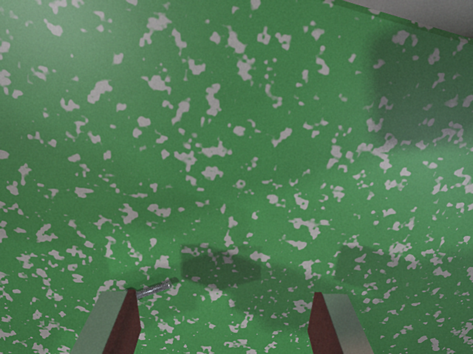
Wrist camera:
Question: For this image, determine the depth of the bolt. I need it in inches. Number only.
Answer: 4.8

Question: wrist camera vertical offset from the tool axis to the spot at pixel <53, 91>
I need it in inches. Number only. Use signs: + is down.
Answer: -2.4

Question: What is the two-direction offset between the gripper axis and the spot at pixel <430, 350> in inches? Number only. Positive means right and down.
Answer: [3.9, 2.5]

